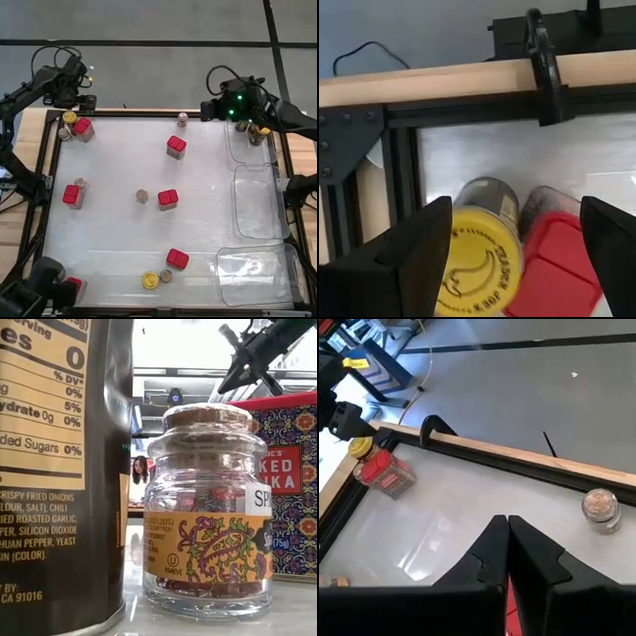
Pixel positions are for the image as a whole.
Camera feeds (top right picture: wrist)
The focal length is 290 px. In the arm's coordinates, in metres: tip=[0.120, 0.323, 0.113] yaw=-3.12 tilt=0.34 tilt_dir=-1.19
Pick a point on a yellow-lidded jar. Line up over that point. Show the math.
Yellow-lidded jar: pixel (476, 261)
Spot straight below the gripper: (525, 179)
Offset right in the picture ≈ -0.020 m
Offset up in the picture ≈ -0.025 m
Picture right, in the arm's axes = (cos(yaw), sin(yaw)) = (cos(-3.12), sin(-3.12)) = (-1.000, -0.022)
Picture up, in the arm's axes = (-sin(yaw), cos(yaw)) = (0.022, -1.000)
Move = offset right · picture right + offset up · picture up = -0.020 · (-1.000, -0.022) + (-0.025) · (0.022, -1.000) = (0.019, 0.025) m
Target = tip + move = (0.120, 0.323) + (0.019, 0.025) = (0.139, 0.348) m
Length of the move = √(0.019² + 0.025²) = 0.031 m
Lined up already (within 0.02 m)? 0.031 ≥ 0.02, so no
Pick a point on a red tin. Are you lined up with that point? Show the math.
Red tin: pixel (561, 263)
Spot straight below the gripper: (525, 179)
Offset right in the picture ≈ 0.020 m
Offset up in the picture ≈ -0.036 m
Picture right, in the arm's axes = (cos(yaw), sin(yaw)) = (cos(-3.12), sin(-3.12)) = (-1.000, -0.022)
Picture up, in the arm's axes = (-sin(yaw), cos(yaw)) = (0.022, -1.000)
Move = offset right · picture right + offset up · picture up = 0.020 · (-1.000, -0.022) + (-0.036) · (0.022, -1.000) = (-0.021, 0.036) m
Target = tip + move = (0.120, 0.323) + (-0.021, 0.036) = (0.099, 0.359) m
Length of the move = √((-0.021)² + 0.036²) = 0.042 m
Lined up (within 0.02 m)? 0.042 ≥ 0.02, so no
